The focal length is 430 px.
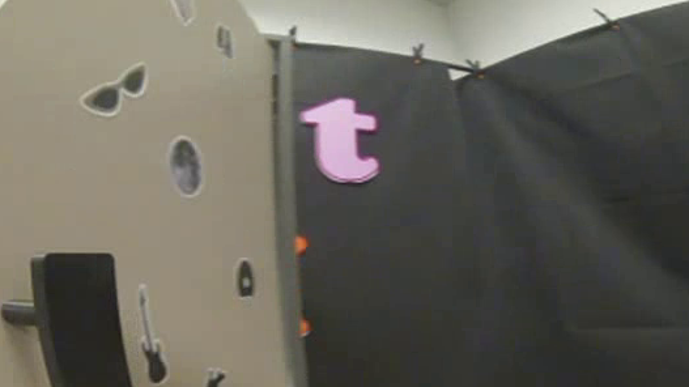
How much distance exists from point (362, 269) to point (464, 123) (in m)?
0.625

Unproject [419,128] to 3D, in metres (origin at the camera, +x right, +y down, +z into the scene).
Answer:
(0.209, -0.216, 1.200)

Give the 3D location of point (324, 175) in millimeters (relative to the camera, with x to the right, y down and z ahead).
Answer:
(-48, -52, 1065)

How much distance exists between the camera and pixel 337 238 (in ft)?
3.405

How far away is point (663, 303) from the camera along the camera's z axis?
76.6 cm

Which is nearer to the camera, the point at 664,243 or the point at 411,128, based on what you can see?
the point at 664,243

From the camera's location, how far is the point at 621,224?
900mm

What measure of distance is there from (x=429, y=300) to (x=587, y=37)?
3.182ft

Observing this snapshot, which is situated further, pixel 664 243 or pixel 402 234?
pixel 402 234

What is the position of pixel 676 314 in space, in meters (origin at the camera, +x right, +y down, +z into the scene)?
(0.773, 0.268, 0.733)

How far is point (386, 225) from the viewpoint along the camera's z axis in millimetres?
1091

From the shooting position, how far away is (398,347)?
103.2cm

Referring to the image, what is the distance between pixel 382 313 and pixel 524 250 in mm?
444

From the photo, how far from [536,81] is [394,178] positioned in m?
0.548

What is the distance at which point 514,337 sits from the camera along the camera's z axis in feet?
3.485

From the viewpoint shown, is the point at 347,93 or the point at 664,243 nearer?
the point at 664,243

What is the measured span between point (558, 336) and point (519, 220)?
379mm

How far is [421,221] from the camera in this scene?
112.9 centimetres

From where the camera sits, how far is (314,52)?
1.161 m

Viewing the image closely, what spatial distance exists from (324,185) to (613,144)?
2.451ft

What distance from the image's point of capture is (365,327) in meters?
1.014
